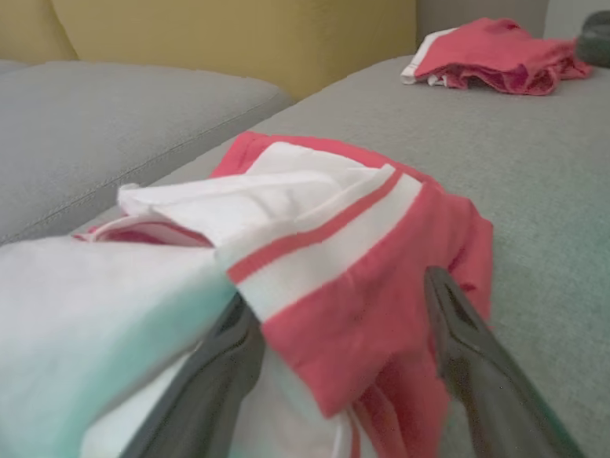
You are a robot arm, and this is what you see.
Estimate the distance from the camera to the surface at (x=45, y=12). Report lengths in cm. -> 131.0 cm.
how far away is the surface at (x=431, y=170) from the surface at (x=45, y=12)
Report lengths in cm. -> 153.4 cm.
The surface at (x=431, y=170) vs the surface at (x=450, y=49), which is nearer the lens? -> The surface at (x=431, y=170).
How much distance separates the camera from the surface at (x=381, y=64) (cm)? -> 53.6 cm.
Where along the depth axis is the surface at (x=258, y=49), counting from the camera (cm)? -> 72.0 cm.
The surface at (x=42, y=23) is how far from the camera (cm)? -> 135.0 cm.
